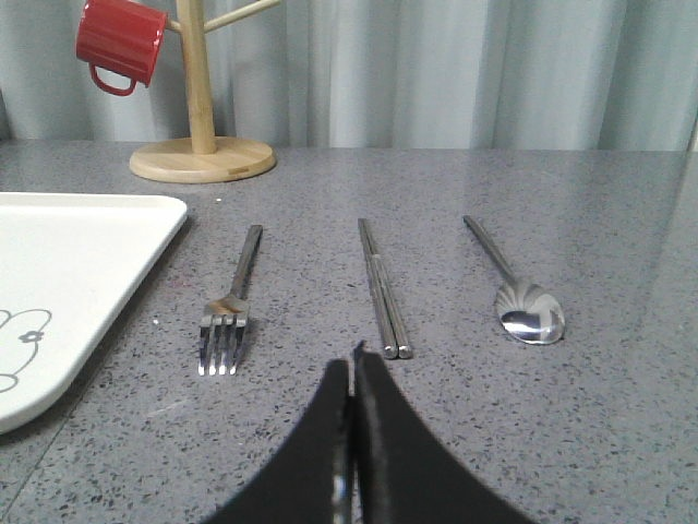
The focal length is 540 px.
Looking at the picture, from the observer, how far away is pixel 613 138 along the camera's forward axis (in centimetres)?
66.0

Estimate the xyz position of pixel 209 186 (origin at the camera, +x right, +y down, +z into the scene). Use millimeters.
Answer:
(-129, -60, 511)

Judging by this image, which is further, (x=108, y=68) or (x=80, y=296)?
(x=108, y=68)

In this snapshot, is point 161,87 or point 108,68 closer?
point 108,68

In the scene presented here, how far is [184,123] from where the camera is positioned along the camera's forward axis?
665mm

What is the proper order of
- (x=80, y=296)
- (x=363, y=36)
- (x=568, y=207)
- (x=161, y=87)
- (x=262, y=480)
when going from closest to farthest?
(x=262, y=480) → (x=80, y=296) → (x=568, y=207) → (x=363, y=36) → (x=161, y=87)

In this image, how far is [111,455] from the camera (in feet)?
0.702

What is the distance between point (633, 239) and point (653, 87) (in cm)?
31.0

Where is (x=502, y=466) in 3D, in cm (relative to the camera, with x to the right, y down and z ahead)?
(6.1, 8.5, 21.2)

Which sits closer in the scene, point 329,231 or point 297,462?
point 297,462

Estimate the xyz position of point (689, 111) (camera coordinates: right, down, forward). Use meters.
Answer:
(0.405, -0.162, 0.637)

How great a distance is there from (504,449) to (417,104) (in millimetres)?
486

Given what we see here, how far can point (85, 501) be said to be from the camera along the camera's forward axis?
19.4 cm

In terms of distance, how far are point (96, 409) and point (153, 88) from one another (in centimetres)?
48.6

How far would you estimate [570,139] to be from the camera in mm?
647

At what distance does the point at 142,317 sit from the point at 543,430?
21.5 centimetres

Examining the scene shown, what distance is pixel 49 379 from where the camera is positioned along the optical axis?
0.229m

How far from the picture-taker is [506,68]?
62.4 cm

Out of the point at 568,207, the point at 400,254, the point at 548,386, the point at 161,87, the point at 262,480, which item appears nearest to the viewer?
the point at 262,480

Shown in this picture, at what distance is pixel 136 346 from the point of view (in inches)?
10.98

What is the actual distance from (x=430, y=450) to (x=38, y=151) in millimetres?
652

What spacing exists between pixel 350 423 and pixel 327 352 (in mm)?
191

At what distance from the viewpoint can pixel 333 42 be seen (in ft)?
1.951
